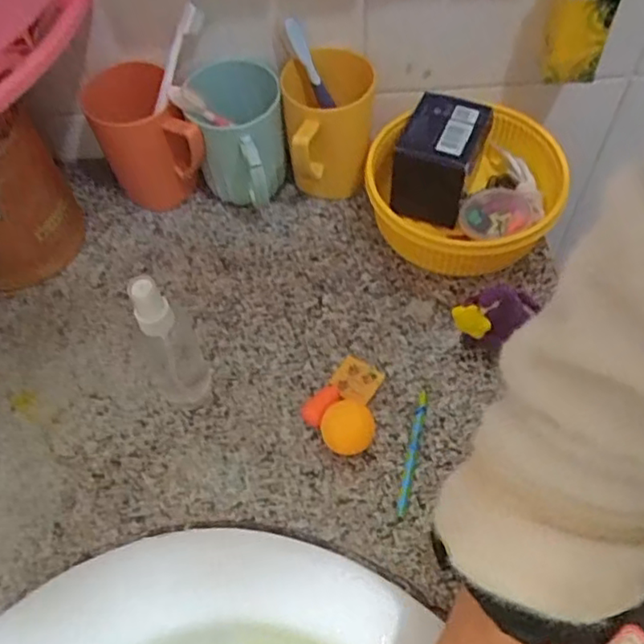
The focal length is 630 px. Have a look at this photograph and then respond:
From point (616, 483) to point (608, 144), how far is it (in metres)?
0.47

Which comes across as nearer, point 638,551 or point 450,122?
point 638,551

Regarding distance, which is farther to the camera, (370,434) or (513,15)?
(513,15)

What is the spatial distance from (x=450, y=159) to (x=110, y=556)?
1.276ft

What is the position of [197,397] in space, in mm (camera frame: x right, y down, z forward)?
(-97, 59, 492)

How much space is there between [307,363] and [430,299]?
119 mm

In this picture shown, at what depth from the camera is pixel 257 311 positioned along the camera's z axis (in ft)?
1.75

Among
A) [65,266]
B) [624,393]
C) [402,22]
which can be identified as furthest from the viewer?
[65,266]

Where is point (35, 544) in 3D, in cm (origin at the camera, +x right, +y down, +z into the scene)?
(-20.1, 15.6, 44.4)

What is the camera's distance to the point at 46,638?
39.8 cm

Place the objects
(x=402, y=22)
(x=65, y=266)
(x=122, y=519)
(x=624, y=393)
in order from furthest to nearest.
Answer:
1. (x=65, y=266)
2. (x=402, y=22)
3. (x=122, y=519)
4. (x=624, y=393)

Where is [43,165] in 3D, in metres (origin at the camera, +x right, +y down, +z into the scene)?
(-0.228, -0.129, 0.518)

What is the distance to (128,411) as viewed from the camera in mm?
491

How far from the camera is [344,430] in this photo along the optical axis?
45.6 centimetres

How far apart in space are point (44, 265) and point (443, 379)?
35.1 centimetres

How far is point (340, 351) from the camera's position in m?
0.51

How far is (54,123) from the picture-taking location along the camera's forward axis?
57.7 cm

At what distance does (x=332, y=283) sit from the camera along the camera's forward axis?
544mm

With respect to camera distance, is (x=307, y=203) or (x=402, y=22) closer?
(x=402, y=22)

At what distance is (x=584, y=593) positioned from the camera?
0.27 meters

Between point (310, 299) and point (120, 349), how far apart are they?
0.16 meters

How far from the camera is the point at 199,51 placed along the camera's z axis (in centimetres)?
52.1

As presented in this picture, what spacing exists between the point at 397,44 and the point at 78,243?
32.5 centimetres
